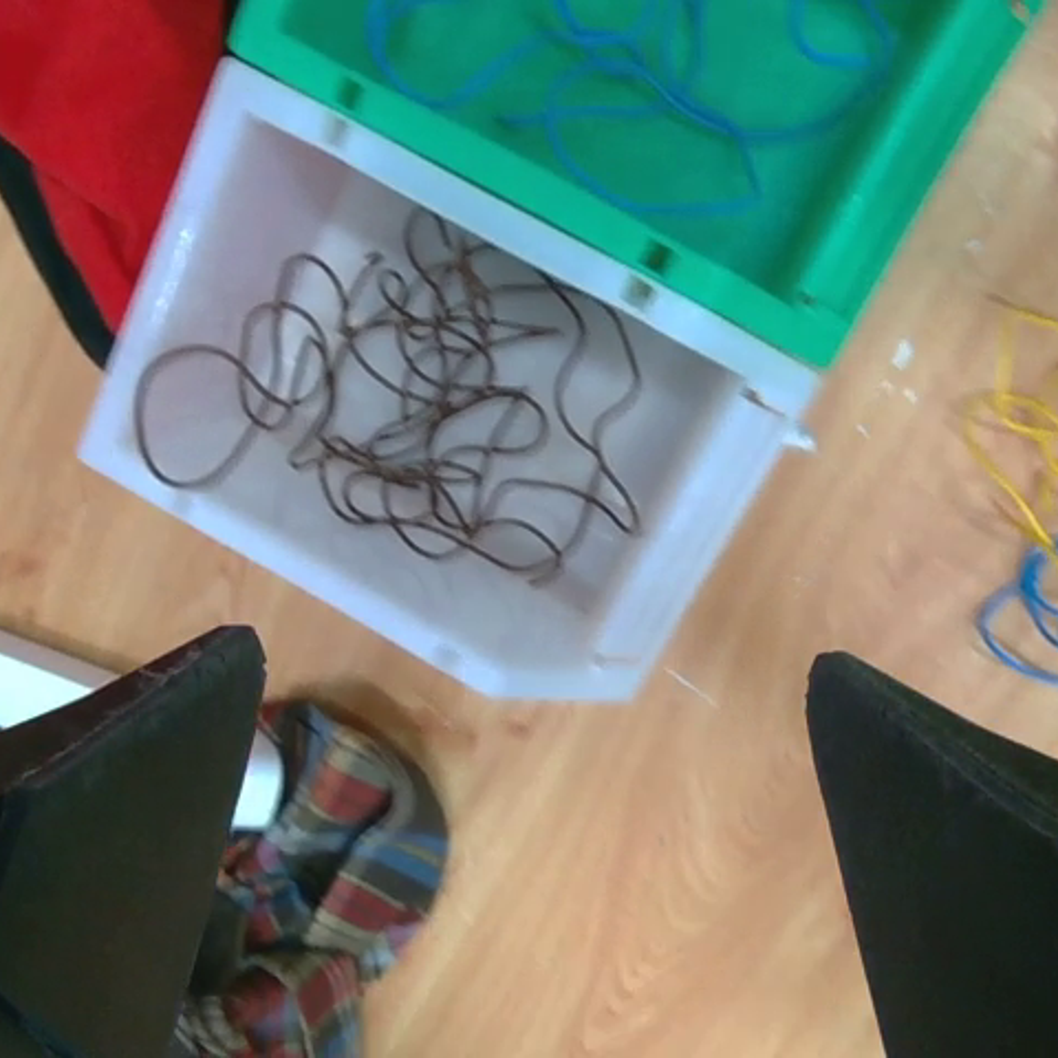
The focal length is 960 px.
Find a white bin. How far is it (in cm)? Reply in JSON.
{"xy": [294, 186], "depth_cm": 28.8}
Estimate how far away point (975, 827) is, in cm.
9.1
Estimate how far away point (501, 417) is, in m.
0.326
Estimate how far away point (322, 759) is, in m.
0.337
